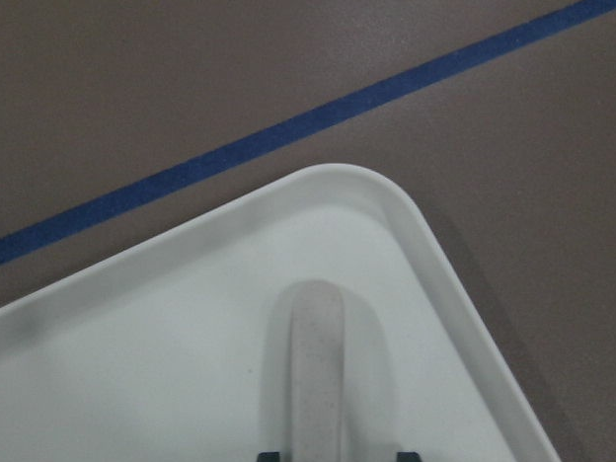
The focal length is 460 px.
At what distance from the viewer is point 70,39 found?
0.633ft

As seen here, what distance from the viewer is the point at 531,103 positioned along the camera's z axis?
189mm

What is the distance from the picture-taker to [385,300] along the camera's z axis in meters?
0.168

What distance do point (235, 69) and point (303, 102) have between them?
0.032 metres

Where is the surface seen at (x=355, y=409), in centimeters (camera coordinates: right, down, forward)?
(1.7, 6.2, 15.9)

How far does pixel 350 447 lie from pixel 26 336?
0.393 ft

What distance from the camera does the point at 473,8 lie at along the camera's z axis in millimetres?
200

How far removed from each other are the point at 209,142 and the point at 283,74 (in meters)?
0.042

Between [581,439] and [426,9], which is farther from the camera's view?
[426,9]

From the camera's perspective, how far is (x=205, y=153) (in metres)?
0.182

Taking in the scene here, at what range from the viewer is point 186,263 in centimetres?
16.9

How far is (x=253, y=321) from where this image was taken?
16.5cm

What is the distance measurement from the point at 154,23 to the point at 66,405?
0.507 feet

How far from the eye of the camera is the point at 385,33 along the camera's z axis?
196 mm

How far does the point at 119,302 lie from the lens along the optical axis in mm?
165

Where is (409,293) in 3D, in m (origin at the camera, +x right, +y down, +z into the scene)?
(0.037, 0.023, 0.168)

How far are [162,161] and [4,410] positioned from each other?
0.340ft

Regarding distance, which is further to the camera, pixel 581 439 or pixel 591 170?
pixel 591 170

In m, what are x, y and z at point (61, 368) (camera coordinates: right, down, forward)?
(-0.086, 0.048, 0.160)

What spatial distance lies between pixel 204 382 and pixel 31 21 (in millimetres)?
168

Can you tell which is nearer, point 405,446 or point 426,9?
point 405,446
